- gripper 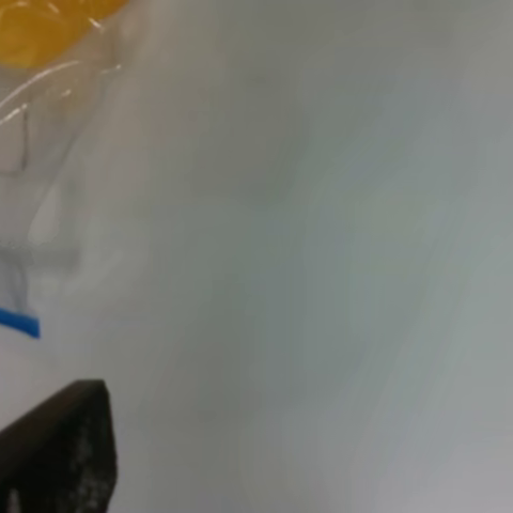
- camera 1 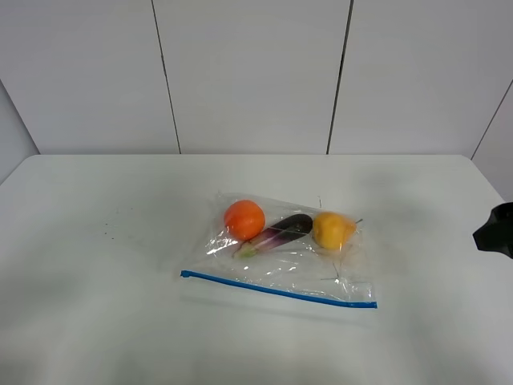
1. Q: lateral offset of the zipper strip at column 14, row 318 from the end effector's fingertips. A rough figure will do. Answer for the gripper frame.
6 inches left
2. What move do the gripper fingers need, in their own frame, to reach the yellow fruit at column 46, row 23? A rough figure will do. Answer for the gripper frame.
6 inches left, then 2 inches up, then 10 inches forward
